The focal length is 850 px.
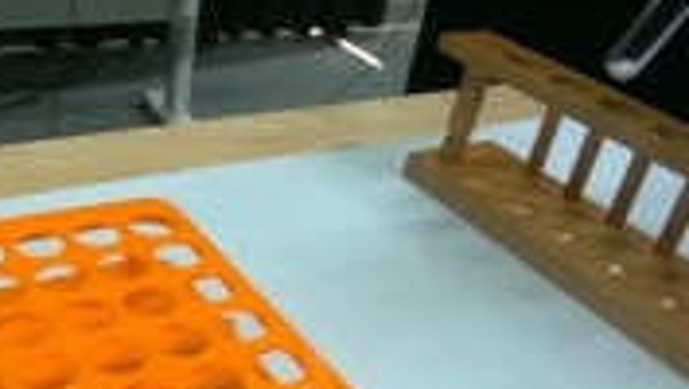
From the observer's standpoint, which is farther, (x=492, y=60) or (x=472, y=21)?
(x=472, y=21)

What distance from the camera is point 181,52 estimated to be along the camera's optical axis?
6.335 ft

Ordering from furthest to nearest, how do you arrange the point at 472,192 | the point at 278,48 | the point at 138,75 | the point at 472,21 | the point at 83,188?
1. the point at 278,48
2. the point at 138,75
3. the point at 472,21
4. the point at 472,192
5. the point at 83,188

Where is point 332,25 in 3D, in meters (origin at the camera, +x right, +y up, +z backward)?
(-0.052, 0.544, -2.863)

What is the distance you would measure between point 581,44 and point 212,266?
119.6 centimetres

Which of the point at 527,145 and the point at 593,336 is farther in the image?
the point at 527,145

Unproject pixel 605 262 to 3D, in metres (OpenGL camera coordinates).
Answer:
(0.125, -0.035, -0.439)

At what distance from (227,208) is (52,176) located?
115 mm

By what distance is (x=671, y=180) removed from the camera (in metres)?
0.58

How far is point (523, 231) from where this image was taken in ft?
1.49

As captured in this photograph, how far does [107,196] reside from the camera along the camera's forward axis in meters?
0.42

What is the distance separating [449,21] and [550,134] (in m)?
1.19

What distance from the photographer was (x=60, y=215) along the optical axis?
311 millimetres

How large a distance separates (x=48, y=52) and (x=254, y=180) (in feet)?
6.48

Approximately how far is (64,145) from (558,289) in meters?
0.30

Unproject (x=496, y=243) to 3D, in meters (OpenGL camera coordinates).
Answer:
(0.078, -0.027, -0.465)

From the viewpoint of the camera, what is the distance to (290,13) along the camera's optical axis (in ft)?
8.92

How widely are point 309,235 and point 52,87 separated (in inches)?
71.20

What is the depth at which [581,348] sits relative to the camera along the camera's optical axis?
39.2cm

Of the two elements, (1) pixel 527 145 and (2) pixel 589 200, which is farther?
(1) pixel 527 145

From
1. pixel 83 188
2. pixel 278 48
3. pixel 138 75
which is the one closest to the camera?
pixel 83 188

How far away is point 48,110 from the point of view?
6.399 feet

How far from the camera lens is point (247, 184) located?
46.8 centimetres
